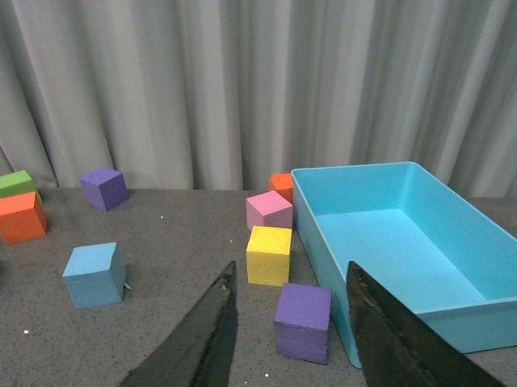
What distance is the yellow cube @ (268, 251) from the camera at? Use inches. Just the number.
16.9
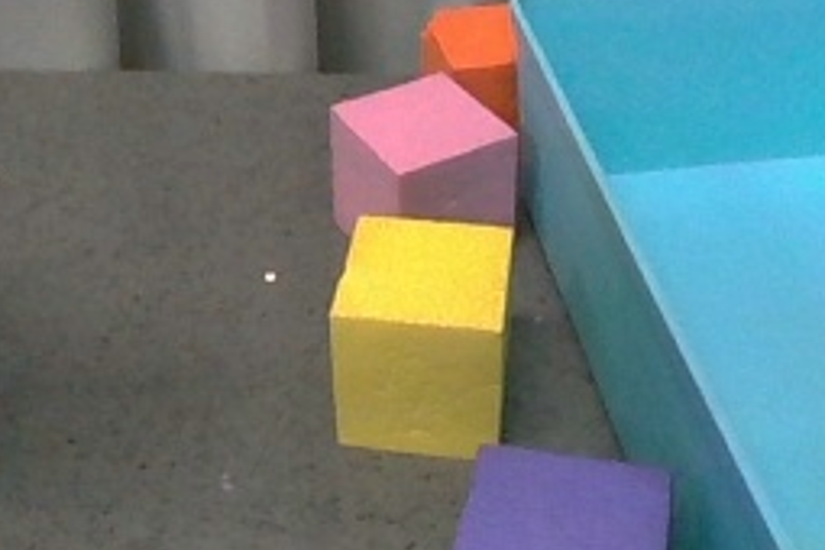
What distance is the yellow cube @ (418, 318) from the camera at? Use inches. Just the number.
16.8
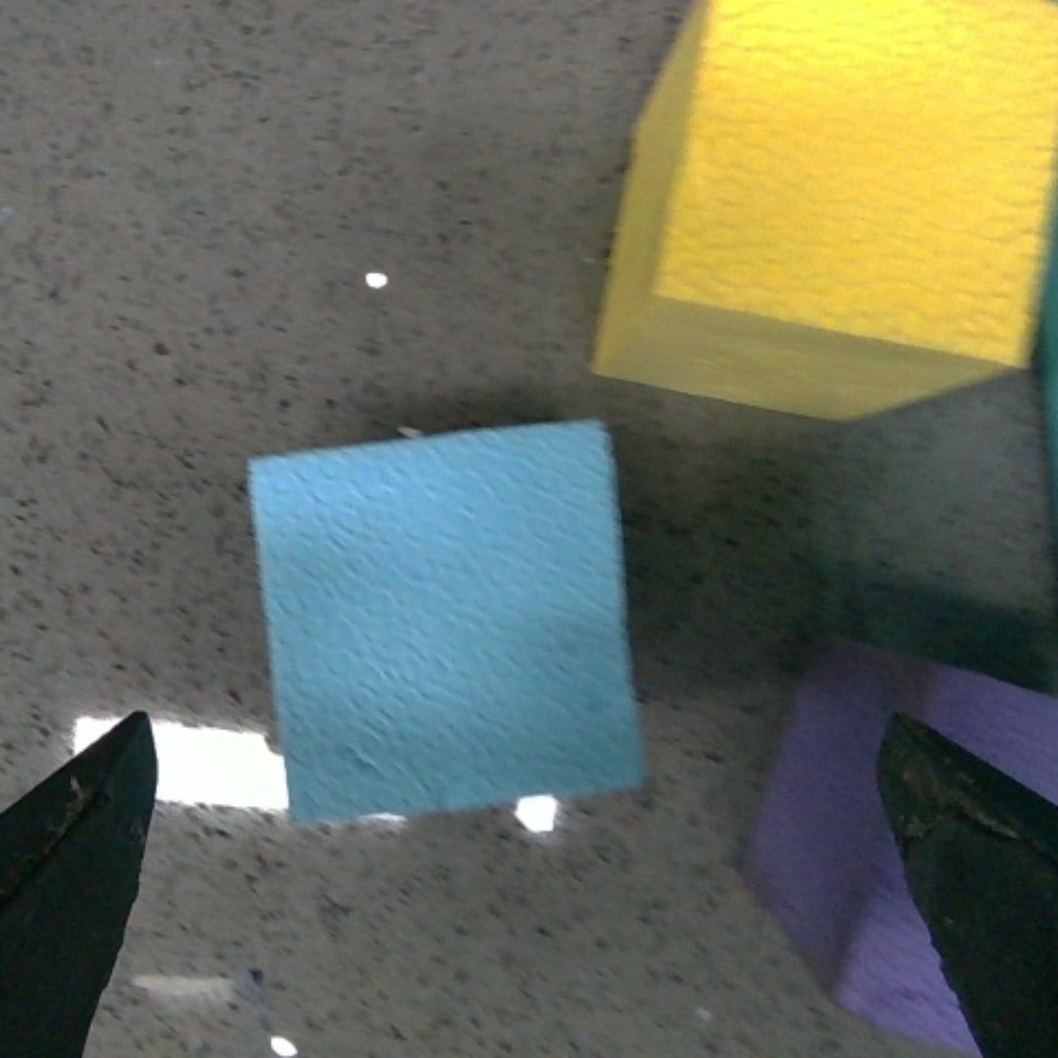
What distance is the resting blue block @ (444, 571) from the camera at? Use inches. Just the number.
5.1
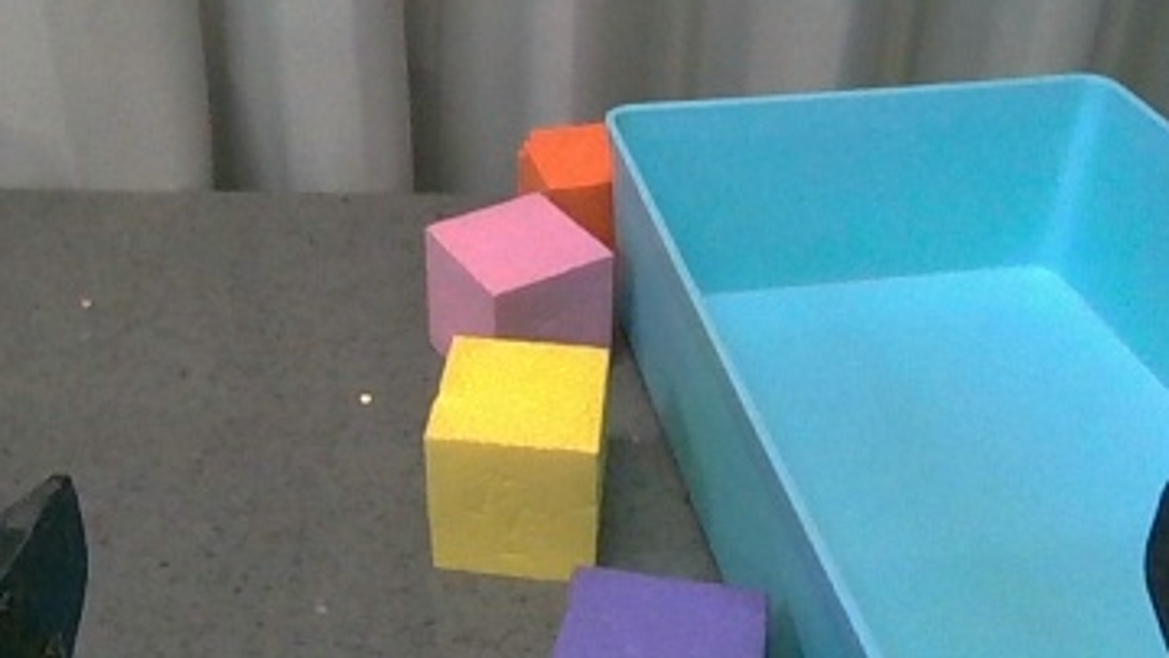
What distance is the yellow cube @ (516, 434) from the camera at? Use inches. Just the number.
17.0
